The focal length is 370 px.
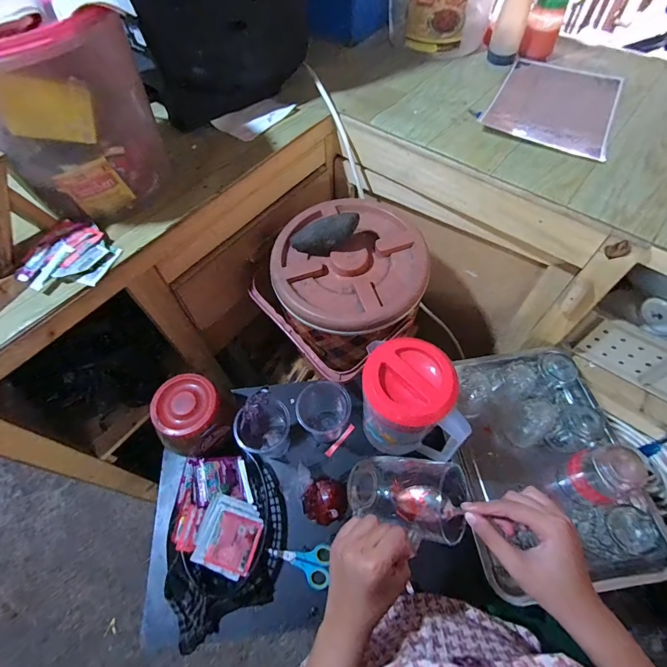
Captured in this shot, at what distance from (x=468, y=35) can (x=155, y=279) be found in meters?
0.807

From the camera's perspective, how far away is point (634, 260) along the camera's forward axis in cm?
52.9

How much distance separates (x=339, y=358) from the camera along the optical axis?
68.1 centimetres

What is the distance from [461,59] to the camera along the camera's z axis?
2.593 ft

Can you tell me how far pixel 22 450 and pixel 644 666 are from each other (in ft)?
2.553

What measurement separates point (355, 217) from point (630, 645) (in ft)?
1.902

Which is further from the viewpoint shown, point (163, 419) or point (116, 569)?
point (116, 569)

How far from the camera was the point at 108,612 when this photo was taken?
1094 millimetres

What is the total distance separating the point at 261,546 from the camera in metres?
0.577

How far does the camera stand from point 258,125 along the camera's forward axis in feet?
2.276

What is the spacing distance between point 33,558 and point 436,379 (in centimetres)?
144.0

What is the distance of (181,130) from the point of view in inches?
27.17

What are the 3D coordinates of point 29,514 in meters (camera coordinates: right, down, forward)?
(-1.008, 0.600, 1.216)

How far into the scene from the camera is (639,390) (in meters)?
0.721

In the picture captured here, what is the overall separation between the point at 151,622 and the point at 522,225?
138.4cm

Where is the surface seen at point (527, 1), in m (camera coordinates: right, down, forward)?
(0.356, -0.610, 0.674)

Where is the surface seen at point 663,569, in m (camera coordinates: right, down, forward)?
(0.473, 0.338, 0.526)

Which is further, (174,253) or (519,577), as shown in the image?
(174,253)

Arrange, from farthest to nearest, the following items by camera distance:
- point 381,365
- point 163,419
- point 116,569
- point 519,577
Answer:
point 116,569
point 163,419
point 381,365
point 519,577

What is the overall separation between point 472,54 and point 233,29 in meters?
0.513

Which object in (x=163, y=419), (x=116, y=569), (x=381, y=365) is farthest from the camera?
(x=116, y=569)

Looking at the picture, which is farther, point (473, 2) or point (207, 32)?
point (473, 2)

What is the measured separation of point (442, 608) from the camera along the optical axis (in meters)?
0.468
